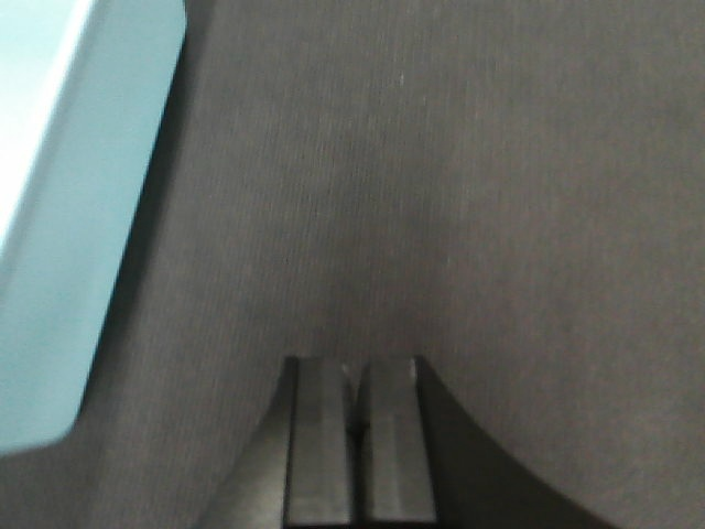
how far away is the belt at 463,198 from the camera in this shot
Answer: I'd say 270 millimetres.
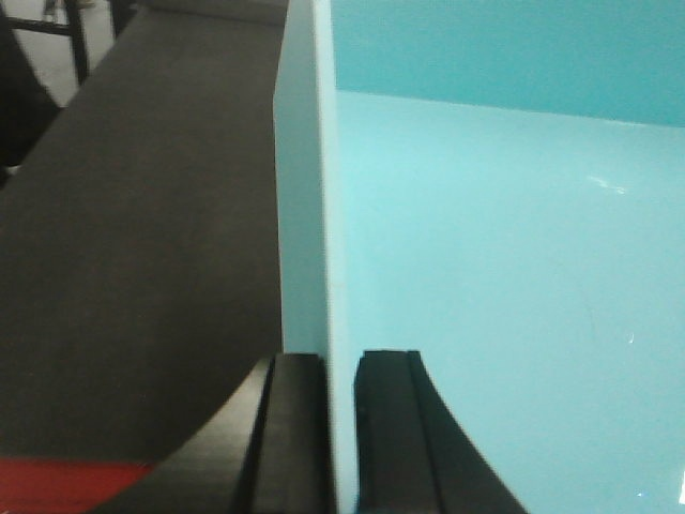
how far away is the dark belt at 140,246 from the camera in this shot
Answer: I'd say 581 millimetres.
